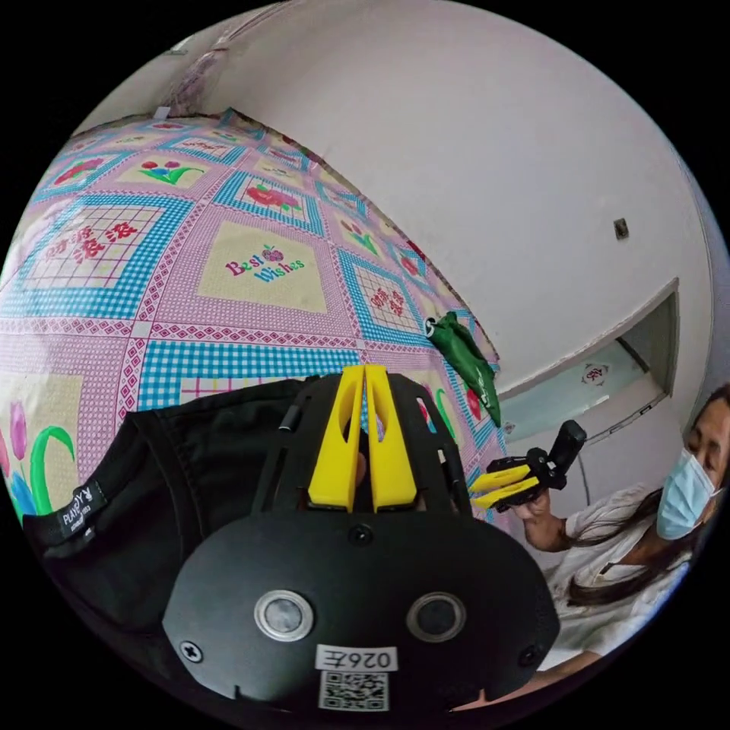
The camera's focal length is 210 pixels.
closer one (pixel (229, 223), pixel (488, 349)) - pixel (229, 223)
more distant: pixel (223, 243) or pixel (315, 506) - pixel (223, 243)
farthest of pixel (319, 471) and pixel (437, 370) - pixel (437, 370)
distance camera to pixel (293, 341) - 25.0 centimetres
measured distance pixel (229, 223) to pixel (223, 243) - 6.4 centimetres
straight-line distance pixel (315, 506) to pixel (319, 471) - 1.2 centimetres
